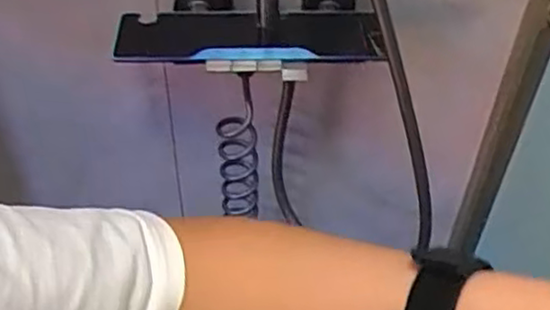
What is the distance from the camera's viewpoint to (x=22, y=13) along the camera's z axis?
0.81m

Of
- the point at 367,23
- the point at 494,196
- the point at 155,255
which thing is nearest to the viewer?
the point at 155,255

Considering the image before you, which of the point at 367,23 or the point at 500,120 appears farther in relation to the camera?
the point at 500,120

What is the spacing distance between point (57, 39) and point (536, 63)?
582 millimetres

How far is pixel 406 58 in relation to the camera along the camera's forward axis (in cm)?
85.7

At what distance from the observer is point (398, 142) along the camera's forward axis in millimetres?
945

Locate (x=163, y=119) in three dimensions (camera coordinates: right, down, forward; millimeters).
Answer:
(-148, -47, 918)

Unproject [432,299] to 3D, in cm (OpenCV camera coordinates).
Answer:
(6.5, 6.0, 28.7)

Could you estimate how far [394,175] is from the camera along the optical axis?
3.242ft

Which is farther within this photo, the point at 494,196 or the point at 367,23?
the point at 494,196

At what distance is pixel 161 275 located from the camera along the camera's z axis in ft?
1.09

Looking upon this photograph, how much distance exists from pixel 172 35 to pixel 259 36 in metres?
0.10

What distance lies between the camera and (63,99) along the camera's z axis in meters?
0.90

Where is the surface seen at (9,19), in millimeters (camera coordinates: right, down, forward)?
(-314, -161, 820)

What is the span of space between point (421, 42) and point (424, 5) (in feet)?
0.17

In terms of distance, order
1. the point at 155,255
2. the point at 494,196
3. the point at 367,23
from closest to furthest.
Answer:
the point at 155,255, the point at 367,23, the point at 494,196

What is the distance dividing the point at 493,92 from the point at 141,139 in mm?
468

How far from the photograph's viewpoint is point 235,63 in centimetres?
69.0

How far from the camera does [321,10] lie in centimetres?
74.3

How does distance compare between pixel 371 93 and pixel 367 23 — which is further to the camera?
pixel 371 93

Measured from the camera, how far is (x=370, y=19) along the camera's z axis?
2.427 feet

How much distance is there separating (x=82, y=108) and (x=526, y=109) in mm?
570

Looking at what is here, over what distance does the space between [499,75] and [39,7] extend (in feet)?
1.85
